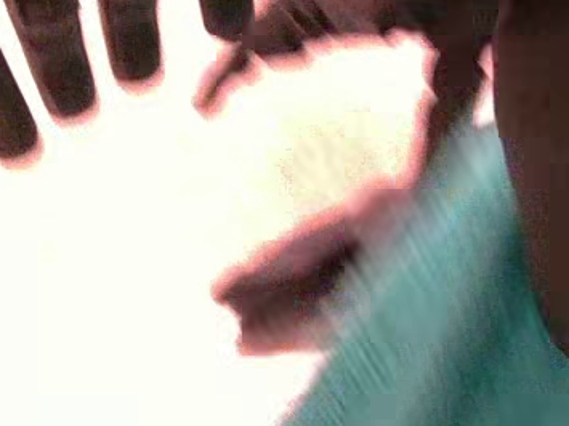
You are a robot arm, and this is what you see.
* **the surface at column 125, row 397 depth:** 0.713 m.
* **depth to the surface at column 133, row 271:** 0.707 m.
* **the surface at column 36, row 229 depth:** 0.718 m.
